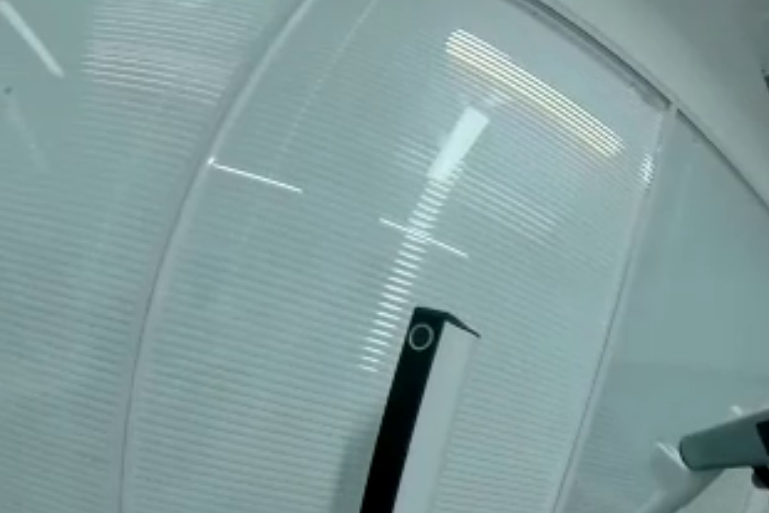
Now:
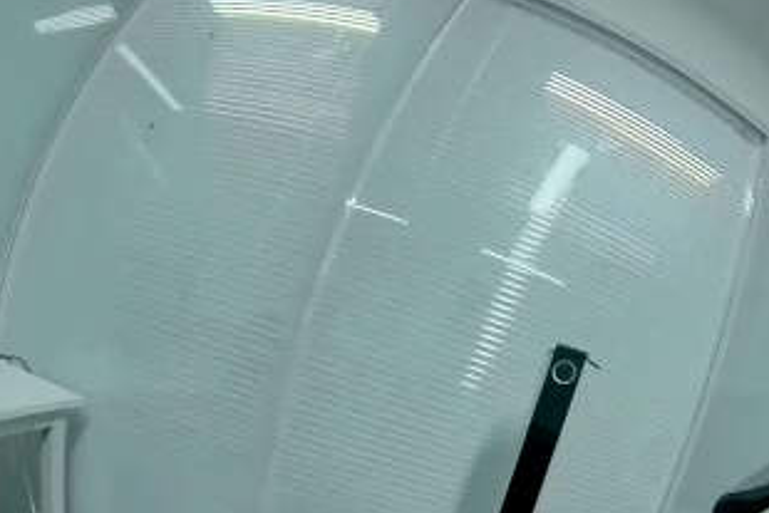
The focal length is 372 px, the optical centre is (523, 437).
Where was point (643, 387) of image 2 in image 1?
[535, 358]
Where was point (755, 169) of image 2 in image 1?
[656, 135]
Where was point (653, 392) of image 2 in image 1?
[546, 363]
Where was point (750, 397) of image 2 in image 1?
[648, 366]
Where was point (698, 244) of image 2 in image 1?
[593, 207]
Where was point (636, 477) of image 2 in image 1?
[532, 452]
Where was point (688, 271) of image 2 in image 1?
[582, 235]
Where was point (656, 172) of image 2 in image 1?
[550, 130]
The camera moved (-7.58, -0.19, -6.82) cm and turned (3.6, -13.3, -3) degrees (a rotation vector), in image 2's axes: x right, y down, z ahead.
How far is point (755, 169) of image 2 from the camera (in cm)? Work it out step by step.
Same point in image 1: (656, 135)
Lens distortion: too large to triangulate
Estimated depth ≈ 106.5 cm
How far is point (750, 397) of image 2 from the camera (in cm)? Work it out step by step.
Same point in image 1: (648, 366)
Lens distortion: too large to triangulate
Estimated depth ≈ 118.4 cm
